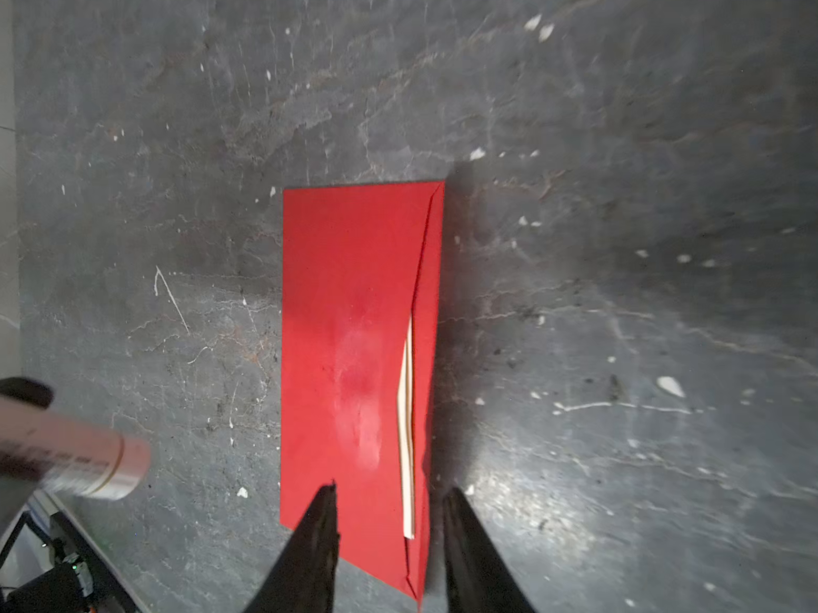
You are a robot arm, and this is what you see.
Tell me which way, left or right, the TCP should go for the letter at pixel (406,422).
Right

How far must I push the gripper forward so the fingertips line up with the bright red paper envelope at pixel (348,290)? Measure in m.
0.130 m

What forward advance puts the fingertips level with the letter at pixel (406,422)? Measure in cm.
8.6 cm

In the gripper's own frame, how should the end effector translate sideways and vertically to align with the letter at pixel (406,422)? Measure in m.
Right: 0.011 m, then down: 0.058 m

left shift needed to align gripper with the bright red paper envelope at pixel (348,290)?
Yep

